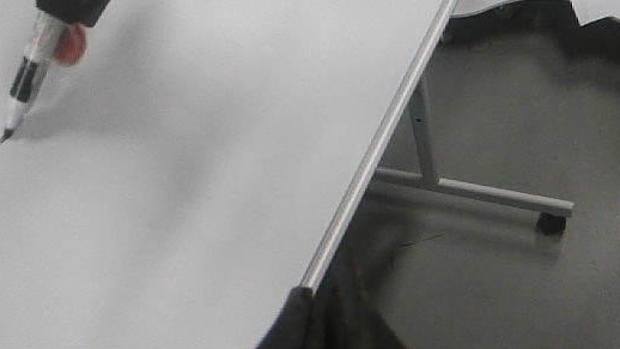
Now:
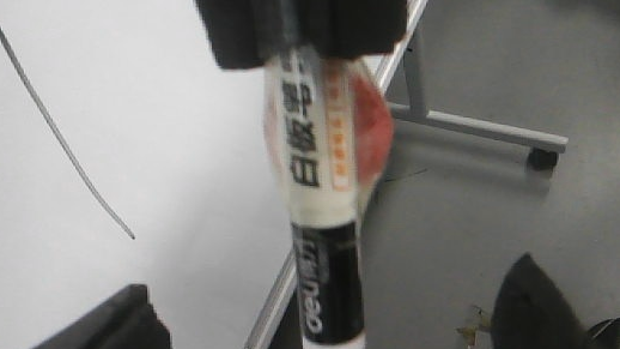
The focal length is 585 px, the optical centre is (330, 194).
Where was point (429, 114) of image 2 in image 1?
[440, 181]
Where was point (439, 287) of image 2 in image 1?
[455, 348]
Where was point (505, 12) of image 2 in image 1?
[510, 89]
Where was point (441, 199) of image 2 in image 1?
[454, 263]
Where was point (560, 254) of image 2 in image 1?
[573, 316]
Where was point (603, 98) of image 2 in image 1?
[608, 167]
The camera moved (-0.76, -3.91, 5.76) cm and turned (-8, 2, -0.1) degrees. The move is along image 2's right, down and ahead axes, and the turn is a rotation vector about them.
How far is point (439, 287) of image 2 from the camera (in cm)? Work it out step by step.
Match in image 1: (455, 348)
Lens distortion: small
Corrected for the turn = (455, 348) rotated by (8, -2, 0.1) degrees = (431, 263)
Parallax in y = 263 - 287 = -24 px
Pixels from centre = 263 - 194 = 69 px
Depth = (focal length * move down - pixels from centre * move ahead) / parallax = (585 * (-3.91) - 69 * 5.76) / (-24) = (-2287.35 - 397.44) / (-24) = -2684.79 / (-24) = 111.9 cm
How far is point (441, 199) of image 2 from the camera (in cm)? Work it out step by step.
Match in image 1: (454, 263)
Lens distortion: small
Corrected for the turn = (454, 263) rotated by (8, -2, 0.1) degrees = (432, 181)
Parallax in y = 181 - 199 = -18 px
Pixels from centre = 181 - 194 = -13 px
Depth = (focal length * move down - pixels from centre * move ahead) / parallax = (585 * (-3.91) - (-13) * 5.76) / (-18) = (-2287.35 - (-74.88)) / (-18) = -2212.47 / (-18) = 122.9 cm
